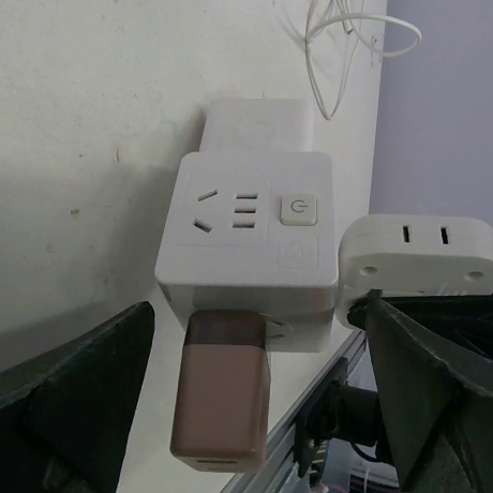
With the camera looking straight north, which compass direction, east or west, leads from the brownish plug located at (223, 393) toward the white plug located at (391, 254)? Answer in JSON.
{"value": "east"}

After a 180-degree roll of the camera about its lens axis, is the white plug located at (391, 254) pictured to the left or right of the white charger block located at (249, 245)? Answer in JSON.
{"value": "left"}

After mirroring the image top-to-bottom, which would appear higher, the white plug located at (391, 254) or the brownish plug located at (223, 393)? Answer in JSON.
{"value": "the brownish plug"}

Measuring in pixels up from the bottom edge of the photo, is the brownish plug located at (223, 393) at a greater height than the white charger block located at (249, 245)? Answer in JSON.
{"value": "no"}

